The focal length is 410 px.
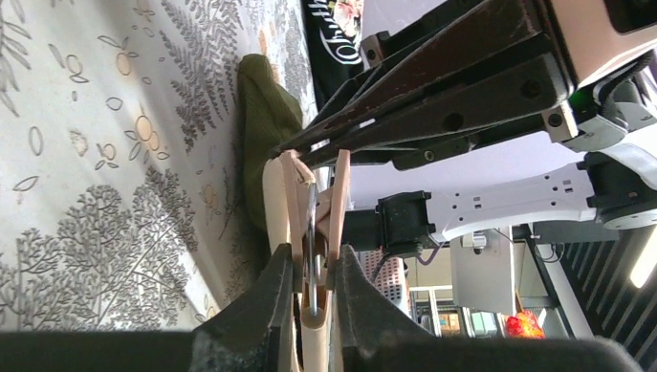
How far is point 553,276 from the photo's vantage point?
179.85 inches

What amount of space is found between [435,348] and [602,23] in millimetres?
183

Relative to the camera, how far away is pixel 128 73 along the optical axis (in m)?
0.15

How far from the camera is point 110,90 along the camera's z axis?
14.0 centimetres

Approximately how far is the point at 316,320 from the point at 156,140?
3.78 inches

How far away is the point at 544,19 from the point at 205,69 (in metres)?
0.16

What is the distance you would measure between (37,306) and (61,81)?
0.06 m

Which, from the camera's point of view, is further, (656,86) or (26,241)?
(656,86)

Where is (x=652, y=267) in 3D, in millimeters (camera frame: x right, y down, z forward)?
(2853, 718, 3610)

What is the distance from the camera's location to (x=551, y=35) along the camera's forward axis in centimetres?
16.9

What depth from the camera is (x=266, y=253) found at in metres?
0.30

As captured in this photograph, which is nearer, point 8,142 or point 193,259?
point 8,142

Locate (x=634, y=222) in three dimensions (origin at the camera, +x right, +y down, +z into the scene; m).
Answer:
(0.353, 0.042, 0.474)

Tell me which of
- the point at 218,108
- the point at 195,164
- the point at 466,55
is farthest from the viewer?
the point at 218,108

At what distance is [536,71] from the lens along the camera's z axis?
0.542ft

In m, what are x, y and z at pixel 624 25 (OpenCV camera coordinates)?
(0.114, -0.062, 0.161)

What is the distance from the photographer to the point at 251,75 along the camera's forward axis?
10.97 inches

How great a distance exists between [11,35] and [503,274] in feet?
4.21

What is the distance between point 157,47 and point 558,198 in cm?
48.6

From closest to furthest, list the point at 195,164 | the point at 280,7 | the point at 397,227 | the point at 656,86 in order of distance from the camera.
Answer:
the point at 195,164 < the point at 656,86 < the point at 280,7 < the point at 397,227

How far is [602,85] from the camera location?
10.45 inches

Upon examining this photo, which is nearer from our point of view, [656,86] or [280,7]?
[656,86]

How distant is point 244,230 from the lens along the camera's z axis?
10.19 inches
